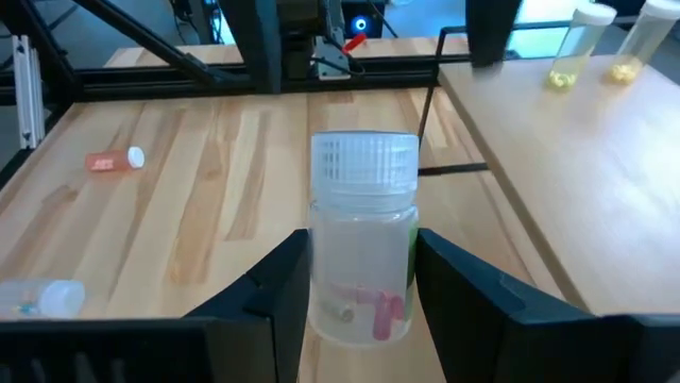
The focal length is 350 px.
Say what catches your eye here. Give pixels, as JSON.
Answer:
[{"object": "clear bottle", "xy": [361, 239]}]

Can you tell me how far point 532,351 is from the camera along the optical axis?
0.177 feet

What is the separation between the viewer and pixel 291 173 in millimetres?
430

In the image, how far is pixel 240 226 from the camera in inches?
14.80

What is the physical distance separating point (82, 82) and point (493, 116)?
0.605 meters

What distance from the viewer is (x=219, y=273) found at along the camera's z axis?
337 mm

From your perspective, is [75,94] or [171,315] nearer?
[171,315]

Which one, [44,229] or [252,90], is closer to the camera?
[44,229]

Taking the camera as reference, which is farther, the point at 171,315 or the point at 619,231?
the point at 171,315

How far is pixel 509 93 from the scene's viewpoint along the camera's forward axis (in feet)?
0.944

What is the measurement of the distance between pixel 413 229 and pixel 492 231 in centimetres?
30.7

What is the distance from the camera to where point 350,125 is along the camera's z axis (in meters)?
0.496

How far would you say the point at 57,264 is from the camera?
1.127 ft

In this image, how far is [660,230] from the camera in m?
0.192

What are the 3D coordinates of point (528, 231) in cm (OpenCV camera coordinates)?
(11.3, 2.6, 20.4)

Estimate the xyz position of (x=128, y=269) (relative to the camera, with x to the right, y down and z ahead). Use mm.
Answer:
(-208, 81, 339)

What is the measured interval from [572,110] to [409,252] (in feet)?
0.833

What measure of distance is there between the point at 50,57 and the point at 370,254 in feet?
1.991
